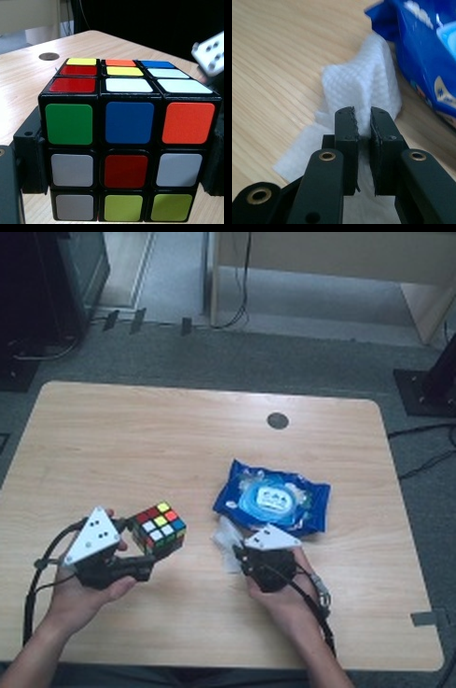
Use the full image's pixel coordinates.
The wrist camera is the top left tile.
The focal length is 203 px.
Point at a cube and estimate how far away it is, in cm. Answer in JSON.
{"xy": [123, 140], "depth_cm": 7.3}
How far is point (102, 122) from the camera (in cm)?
7.0
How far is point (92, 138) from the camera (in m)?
0.073
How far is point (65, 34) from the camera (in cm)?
199.5
